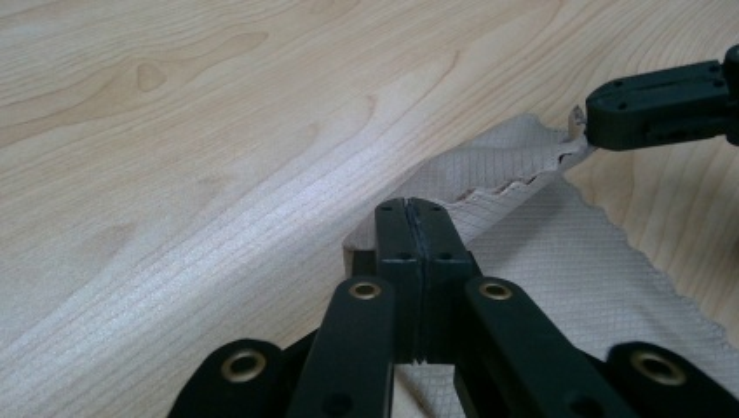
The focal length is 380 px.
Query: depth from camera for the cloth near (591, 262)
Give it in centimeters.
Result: approx. 17.0 centimeters
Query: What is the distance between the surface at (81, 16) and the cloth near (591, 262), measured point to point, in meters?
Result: approx. 0.253 meters
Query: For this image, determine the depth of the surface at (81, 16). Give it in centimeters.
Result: approx. 16.7 centimeters
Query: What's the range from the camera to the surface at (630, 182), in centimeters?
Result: approx. 19.7 centimeters
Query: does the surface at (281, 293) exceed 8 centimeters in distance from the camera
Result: yep
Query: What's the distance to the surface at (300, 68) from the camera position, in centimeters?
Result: approx. 18.1 centimeters
